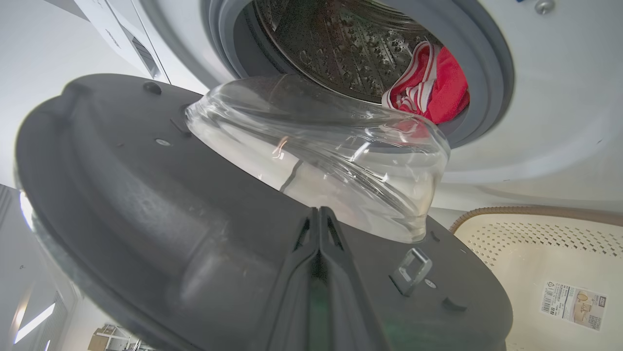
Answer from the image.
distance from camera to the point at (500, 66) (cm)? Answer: approx. 16.3 cm
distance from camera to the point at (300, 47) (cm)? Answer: approx. 42.5 cm
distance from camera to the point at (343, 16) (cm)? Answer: approx. 56.0 cm
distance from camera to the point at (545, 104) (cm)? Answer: approx. 18.2 cm
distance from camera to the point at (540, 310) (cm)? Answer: approx. 40.4 cm
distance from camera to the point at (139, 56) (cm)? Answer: approx. 34.4 cm
